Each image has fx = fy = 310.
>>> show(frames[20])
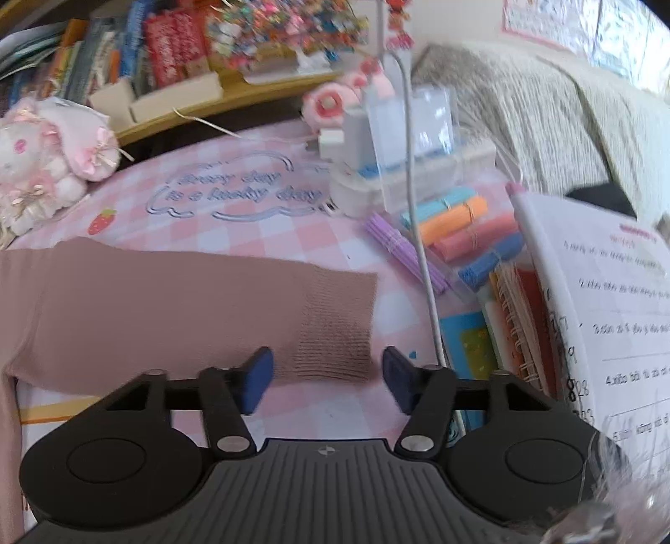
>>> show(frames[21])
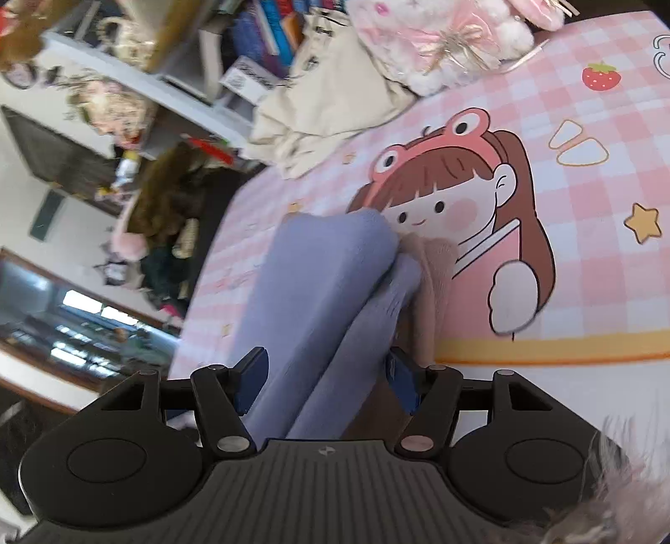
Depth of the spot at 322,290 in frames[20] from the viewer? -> I'd say 19.6 centimeters.
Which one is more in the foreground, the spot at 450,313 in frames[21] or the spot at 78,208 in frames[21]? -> The spot at 450,313 in frames[21], I think.
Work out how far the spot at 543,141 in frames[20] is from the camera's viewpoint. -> 47.6 centimeters or so.
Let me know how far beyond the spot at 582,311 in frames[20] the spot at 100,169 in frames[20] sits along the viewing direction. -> 18.2 centimeters farther.
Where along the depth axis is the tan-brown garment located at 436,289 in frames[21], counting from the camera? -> Roughly 19.3 centimeters.
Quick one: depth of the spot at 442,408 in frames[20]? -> About 6.9 centimeters.
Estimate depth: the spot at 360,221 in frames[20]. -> The spot at 360,221 in frames[20] sits about 23.6 centimeters away.
